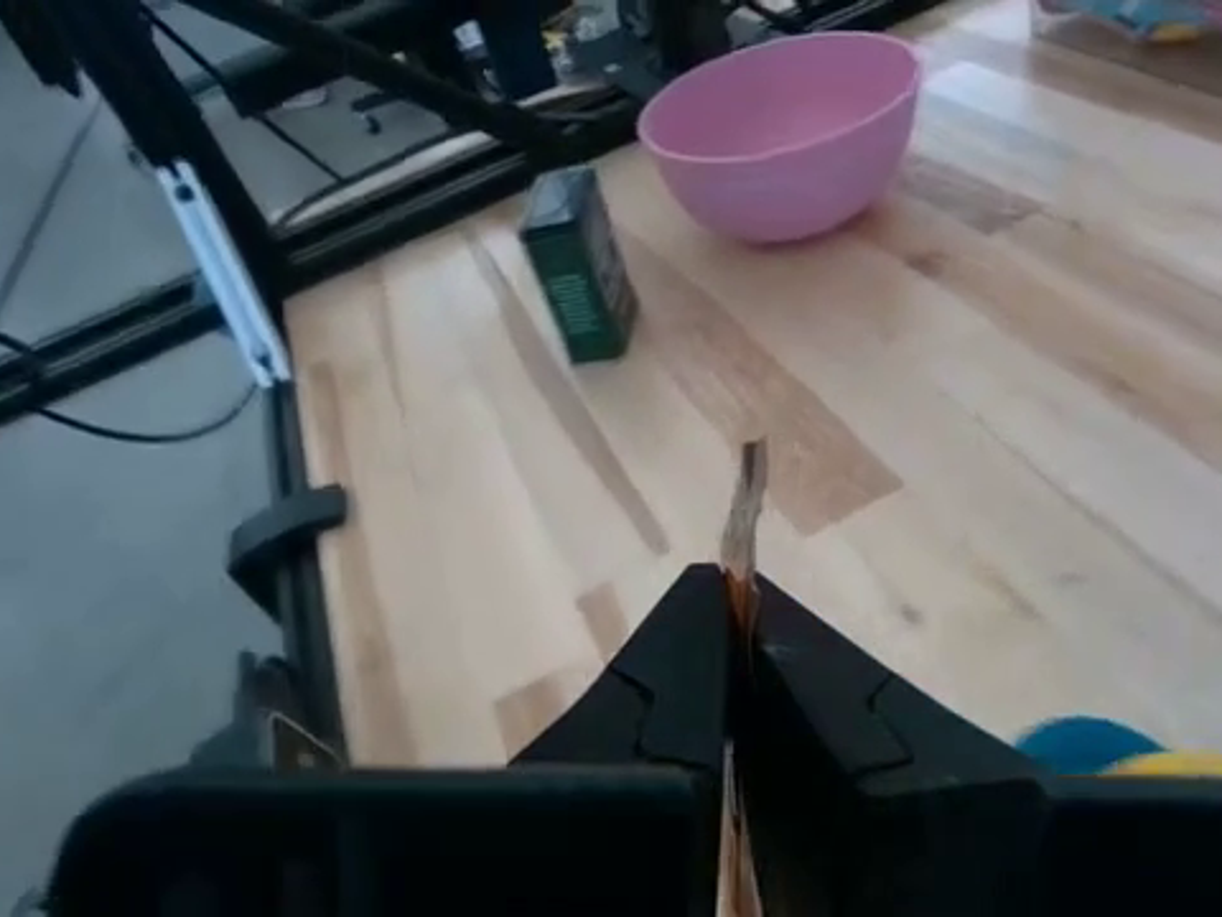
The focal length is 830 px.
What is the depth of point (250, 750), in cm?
24.7
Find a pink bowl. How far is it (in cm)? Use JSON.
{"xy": [821, 105], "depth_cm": 48.9}
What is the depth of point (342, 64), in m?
0.52
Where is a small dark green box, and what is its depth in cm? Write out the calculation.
Location: (566, 238)
Opposite edges: (548, 175), (608, 356)
Apparent size = sqrt((608 - 548)^2 + (356 - 175)^2) = 191 px
True size ≈ 9.3 cm
Distance from the camera = focal length * true size / apparent size = 830 * 9.3 / 191 = 40.4 cm
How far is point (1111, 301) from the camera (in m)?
0.36
